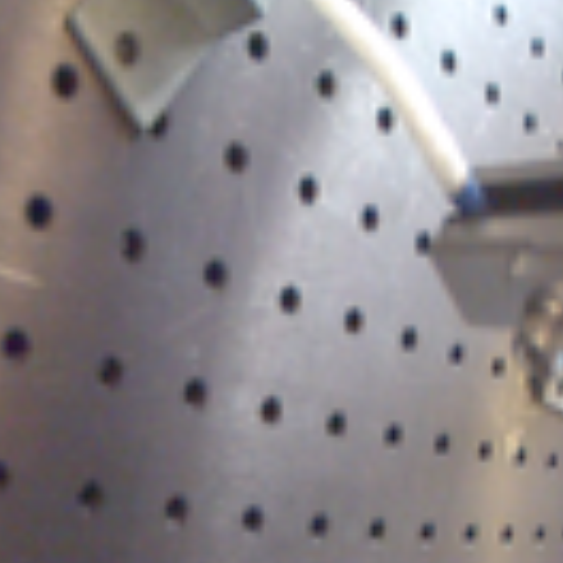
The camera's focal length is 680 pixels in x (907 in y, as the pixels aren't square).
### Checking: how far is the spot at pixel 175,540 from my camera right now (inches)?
approximately 6.9in

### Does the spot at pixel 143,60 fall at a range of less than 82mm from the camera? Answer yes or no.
no

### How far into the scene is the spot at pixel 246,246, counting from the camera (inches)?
approximately 7.2in

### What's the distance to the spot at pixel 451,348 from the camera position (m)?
approximately 0.240m

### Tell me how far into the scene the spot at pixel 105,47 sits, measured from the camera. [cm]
approximately 15.4cm

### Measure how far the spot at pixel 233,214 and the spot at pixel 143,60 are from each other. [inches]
approximately 1.6in

